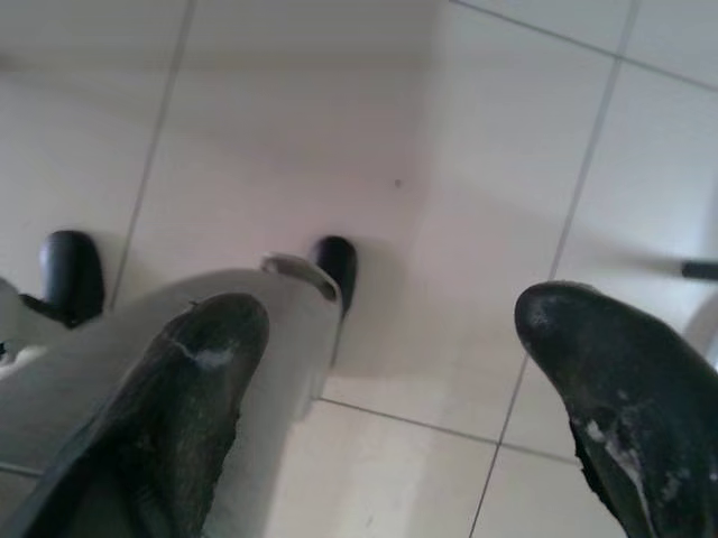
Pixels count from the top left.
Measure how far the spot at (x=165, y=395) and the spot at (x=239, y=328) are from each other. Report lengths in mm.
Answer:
24 mm
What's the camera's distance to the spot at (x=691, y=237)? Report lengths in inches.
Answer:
26.8 in
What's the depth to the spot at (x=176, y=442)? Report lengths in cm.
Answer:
6.7 cm
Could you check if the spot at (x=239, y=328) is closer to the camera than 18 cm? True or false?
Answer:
True
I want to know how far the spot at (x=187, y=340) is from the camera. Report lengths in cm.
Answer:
7.6 cm
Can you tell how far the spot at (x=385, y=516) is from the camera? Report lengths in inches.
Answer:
27.0 in
